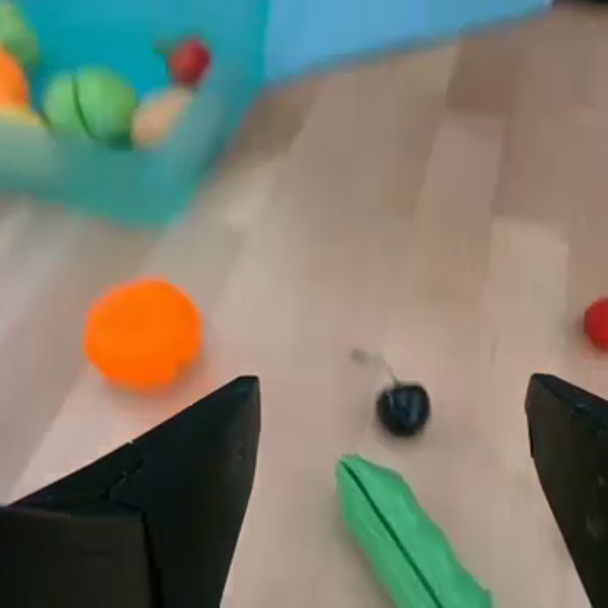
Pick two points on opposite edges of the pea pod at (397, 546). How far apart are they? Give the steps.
Physical size ≈ 3.0 cm
Opposite edges: (371, 567), (433, 520)
Size in the image = sqrt((433 - 371)^2 + (567 - 520)^2) = 78 px
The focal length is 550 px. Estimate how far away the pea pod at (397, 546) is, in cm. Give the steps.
Distance from the camera = focal length * physical size / size in the image = 550 * 3.0 / 78 = 21.2 cm
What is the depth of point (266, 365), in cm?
27.2
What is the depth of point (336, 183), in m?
0.348
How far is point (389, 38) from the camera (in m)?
0.437
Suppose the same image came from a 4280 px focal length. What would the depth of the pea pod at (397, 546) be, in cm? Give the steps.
Distance from the camera = focal length * physical size / size in the image = 4280 * 3.0 / 78 = 164.6 cm
